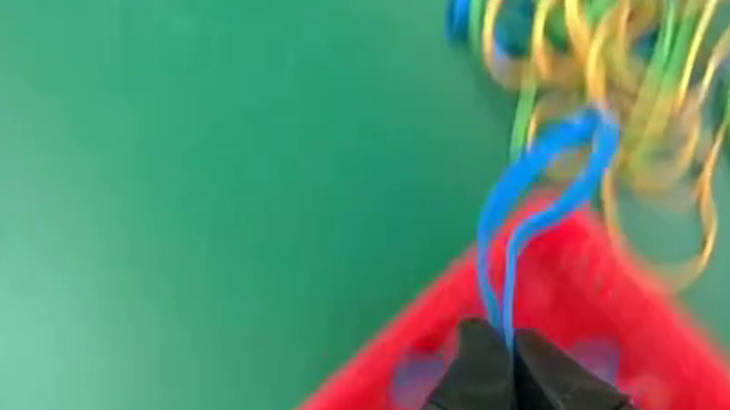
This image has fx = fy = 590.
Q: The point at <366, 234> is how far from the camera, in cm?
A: 22.4 cm
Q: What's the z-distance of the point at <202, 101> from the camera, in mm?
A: 242 mm
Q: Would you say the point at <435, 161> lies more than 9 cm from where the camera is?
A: yes
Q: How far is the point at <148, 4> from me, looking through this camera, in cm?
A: 24.8 cm
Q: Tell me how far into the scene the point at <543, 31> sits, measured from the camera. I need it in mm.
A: 201 mm
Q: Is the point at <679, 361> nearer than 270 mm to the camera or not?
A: yes
